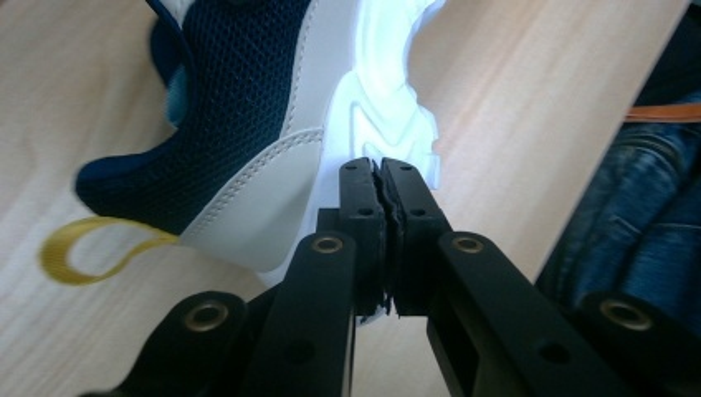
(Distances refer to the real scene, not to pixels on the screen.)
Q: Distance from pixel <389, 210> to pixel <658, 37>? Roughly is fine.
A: About 26 centimetres.
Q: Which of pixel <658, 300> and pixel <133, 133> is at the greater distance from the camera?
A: Pixel <658, 300>.
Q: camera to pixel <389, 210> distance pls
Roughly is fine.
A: About 10 centimetres.
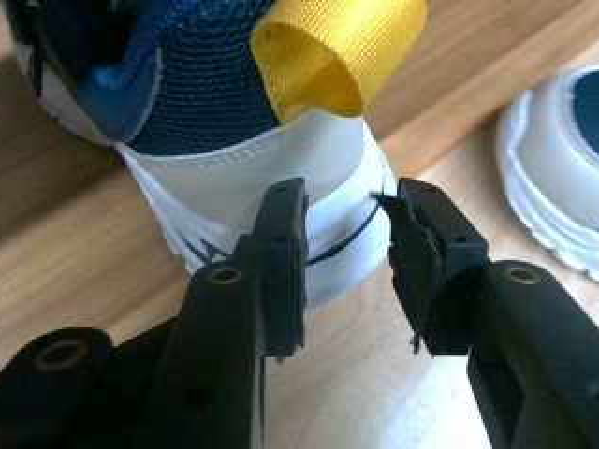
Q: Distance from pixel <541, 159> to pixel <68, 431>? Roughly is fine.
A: About 15 centimetres.
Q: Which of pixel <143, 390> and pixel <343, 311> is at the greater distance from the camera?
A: Pixel <343, 311>.
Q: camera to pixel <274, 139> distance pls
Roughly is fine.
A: About 11 centimetres.
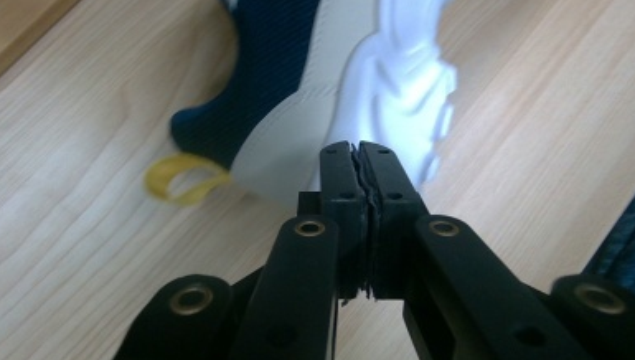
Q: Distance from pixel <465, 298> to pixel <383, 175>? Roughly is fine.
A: About 4 centimetres.
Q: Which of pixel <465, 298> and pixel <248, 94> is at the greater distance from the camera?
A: Pixel <248, 94>.
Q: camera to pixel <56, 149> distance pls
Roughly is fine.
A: About 18 centimetres.
